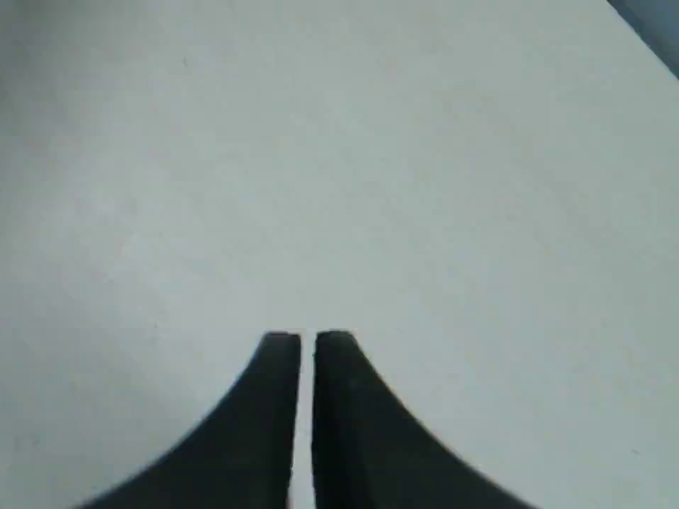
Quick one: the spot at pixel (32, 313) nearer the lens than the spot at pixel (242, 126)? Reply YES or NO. YES
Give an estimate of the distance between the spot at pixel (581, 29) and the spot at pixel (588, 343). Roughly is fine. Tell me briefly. Roughly 227 mm in a straight line.
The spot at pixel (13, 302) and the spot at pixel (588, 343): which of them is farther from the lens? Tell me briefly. The spot at pixel (588, 343), it's more distant.
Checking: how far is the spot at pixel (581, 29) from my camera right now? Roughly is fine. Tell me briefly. It's roughly 469 mm from the lens.
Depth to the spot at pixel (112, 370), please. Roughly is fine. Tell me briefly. Maybe 345 mm.
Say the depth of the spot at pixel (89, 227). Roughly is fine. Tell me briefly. Around 359 mm.
